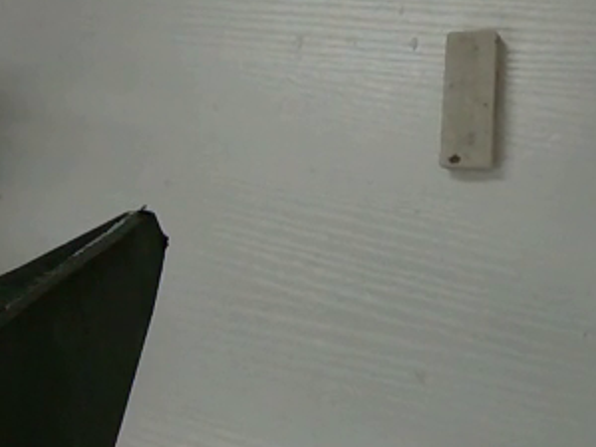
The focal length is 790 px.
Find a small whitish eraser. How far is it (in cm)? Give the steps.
Position in the image: (469, 90)
Opposite edges: (467, 168), (473, 29)
Size in the image = sqrt((473 - 467)^2 + (168 - 29)^2) = 139 px
True size: about 5.5 cm
Distance = focal length * true size / size in the image = 790 * 5.5 / 139 = 31.3 cm
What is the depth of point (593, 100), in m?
0.293
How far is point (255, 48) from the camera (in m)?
0.347
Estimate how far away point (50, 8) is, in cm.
39.2
